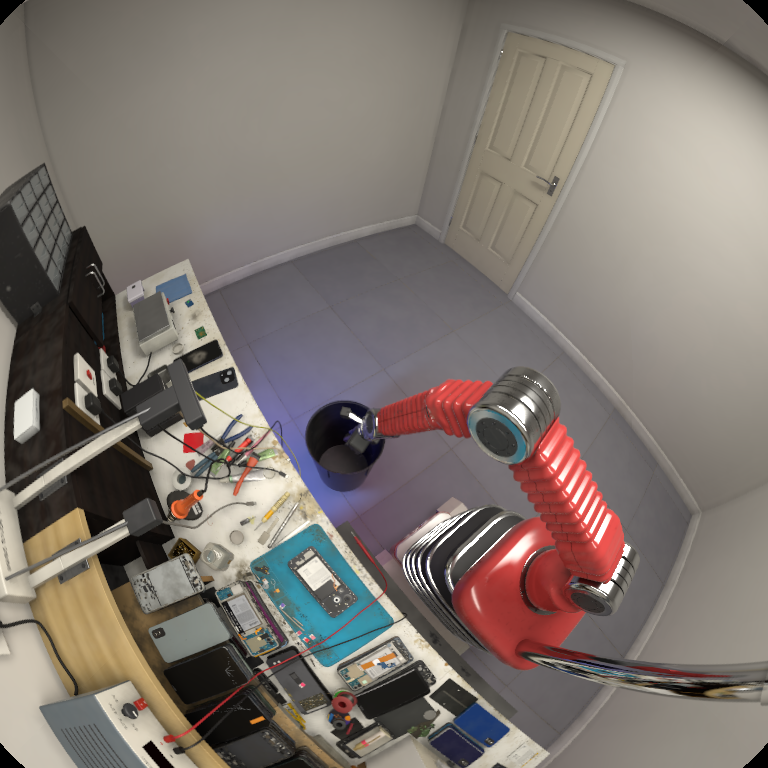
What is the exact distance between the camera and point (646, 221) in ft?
4.000

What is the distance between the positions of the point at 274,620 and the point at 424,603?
69.0 centimetres

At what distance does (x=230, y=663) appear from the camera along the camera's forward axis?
0.343 meters

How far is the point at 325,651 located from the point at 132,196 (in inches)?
84.00

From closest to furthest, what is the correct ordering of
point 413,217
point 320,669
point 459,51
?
point 320,669 → point 459,51 → point 413,217

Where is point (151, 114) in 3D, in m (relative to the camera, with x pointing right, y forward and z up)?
(-1.162, 0.854, 1.347)

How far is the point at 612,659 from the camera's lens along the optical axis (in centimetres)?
26.1

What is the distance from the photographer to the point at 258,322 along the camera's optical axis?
6.295 ft

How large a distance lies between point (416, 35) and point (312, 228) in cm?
170.7

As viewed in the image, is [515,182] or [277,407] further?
[515,182]

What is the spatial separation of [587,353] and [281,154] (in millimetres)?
2521

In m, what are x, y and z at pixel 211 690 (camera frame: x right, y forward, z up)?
(-0.298, 0.302, -0.530)

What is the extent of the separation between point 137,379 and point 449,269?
2349mm

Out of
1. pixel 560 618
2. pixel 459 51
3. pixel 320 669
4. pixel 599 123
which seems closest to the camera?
pixel 320 669

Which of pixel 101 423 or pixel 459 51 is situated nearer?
pixel 101 423

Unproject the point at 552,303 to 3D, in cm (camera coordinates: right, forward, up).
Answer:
(126.5, 209.7, 60.4)

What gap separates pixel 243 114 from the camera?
46.71 inches

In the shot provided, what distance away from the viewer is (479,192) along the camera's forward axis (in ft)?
6.896

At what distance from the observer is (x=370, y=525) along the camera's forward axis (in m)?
1.378

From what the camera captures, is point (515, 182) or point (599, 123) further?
point (515, 182)

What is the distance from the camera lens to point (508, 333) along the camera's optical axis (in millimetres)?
2179

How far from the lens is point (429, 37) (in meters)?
1.221

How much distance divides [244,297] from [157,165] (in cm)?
110.6
